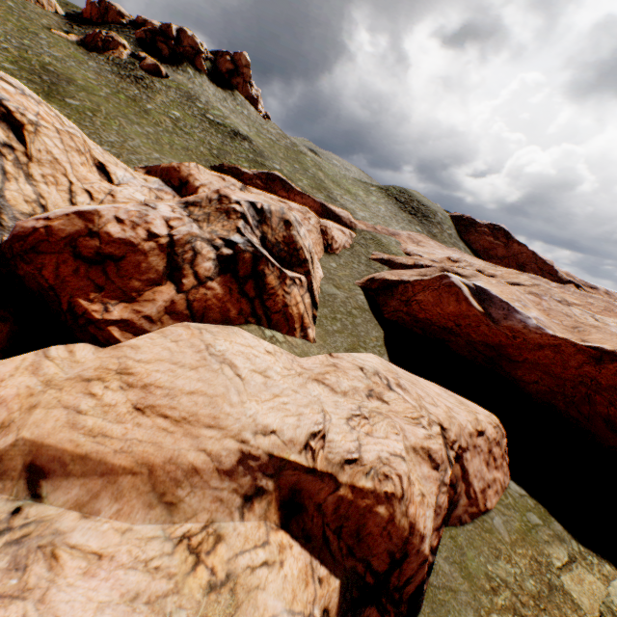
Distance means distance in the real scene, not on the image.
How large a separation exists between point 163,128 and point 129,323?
1341 inches

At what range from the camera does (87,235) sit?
12.0 meters

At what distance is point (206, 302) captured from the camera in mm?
14188

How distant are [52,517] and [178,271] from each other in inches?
367

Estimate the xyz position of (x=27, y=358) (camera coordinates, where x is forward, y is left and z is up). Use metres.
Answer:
(10.11, 9.21, -1.63)

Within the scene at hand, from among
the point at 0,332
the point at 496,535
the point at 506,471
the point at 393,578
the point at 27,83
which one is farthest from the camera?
the point at 27,83

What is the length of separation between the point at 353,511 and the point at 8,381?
35.8ft

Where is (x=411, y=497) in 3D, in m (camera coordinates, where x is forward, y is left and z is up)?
(9.81, -3.27, -6.03)

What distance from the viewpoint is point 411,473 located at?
10945 millimetres

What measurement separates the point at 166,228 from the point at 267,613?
46.4ft

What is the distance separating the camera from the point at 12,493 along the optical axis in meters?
7.62

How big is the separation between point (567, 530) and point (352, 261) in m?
24.4

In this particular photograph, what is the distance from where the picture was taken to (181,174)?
24.1 meters

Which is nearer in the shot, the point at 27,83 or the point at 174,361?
the point at 174,361

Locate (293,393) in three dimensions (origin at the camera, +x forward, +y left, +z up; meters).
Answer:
(12.10, 0.59, -3.35)

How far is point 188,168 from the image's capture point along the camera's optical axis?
24.6 m

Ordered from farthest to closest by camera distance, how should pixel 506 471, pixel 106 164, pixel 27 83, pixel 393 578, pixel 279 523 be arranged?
pixel 27 83 > pixel 106 164 > pixel 506 471 > pixel 393 578 > pixel 279 523

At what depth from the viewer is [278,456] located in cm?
956

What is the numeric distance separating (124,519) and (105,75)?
170 feet

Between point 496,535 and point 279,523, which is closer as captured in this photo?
point 279,523

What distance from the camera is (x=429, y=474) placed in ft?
36.8

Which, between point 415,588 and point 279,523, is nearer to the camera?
point 279,523

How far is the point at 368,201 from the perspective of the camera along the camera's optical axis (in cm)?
5469
